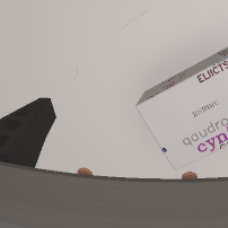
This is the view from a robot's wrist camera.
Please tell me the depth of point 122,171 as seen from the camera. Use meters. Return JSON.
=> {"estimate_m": 0.259}
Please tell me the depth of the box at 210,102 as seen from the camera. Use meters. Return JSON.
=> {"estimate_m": 0.165}
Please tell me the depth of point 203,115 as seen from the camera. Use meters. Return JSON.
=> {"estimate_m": 0.169}
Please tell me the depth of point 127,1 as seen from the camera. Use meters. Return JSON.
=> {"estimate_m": 0.205}
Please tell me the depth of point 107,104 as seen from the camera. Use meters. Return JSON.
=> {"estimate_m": 0.240}
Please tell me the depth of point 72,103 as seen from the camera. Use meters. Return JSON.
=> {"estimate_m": 0.249}
